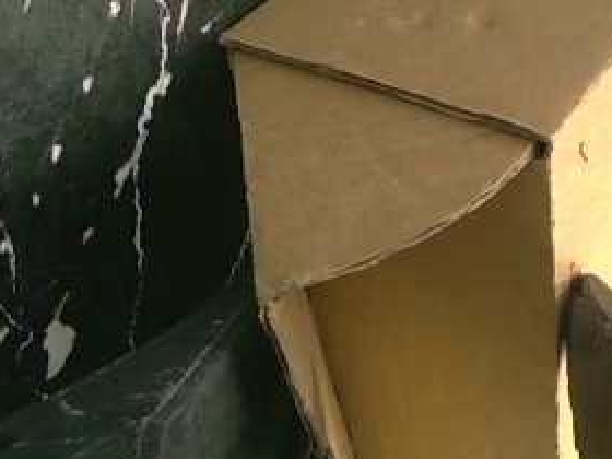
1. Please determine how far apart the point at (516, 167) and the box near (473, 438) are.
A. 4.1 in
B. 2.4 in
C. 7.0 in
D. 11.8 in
B.
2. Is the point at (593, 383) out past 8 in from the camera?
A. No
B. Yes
A.
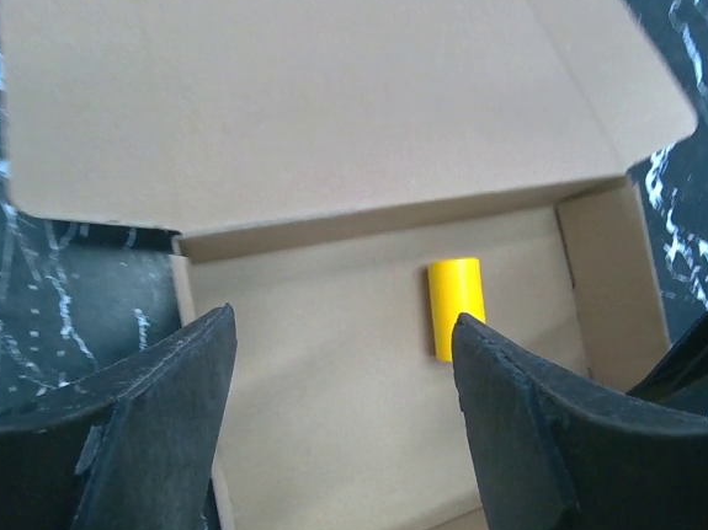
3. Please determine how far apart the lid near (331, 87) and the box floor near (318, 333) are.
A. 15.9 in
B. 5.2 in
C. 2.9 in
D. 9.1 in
B.
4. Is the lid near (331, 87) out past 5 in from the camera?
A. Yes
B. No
A.
